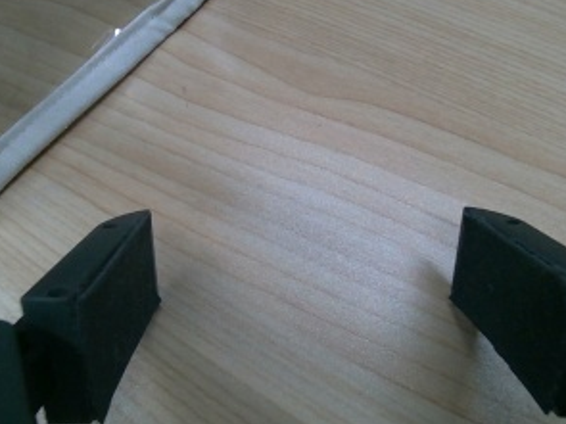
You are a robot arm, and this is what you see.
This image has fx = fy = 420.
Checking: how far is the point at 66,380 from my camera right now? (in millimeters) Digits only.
60
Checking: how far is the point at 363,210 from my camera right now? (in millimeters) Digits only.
121
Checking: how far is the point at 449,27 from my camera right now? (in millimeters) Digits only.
159
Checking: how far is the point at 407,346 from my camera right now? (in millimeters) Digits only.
103
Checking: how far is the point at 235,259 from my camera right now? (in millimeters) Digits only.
112
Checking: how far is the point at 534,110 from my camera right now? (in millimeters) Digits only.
140
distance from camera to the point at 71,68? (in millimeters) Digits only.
145
